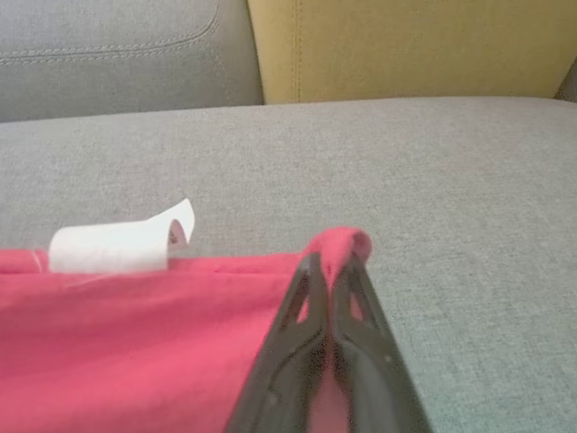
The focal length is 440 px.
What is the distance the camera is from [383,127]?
0.937ft

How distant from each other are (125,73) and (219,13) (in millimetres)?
115

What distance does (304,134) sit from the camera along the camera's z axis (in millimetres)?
276

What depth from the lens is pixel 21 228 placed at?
0.698 feet

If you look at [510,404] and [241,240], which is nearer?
[510,404]

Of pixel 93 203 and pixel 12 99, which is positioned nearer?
pixel 93 203

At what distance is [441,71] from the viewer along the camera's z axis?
382mm

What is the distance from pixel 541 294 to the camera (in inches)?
7.57

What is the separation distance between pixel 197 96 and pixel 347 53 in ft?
0.51

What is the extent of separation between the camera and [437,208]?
227 mm

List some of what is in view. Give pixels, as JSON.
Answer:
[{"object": "curled white label", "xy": [119, 248]}]

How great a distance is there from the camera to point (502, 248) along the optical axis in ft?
0.69

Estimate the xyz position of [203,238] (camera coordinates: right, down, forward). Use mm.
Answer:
(-39, 10, 209)

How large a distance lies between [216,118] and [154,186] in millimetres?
82

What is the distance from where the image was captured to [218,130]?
0.917 ft

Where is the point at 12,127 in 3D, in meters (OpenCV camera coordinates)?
(-0.175, -0.056, 0.294)

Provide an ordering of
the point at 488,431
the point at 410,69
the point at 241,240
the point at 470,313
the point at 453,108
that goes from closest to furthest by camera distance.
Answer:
the point at 488,431, the point at 470,313, the point at 241,240, the point at 453,108, the point at 410,69
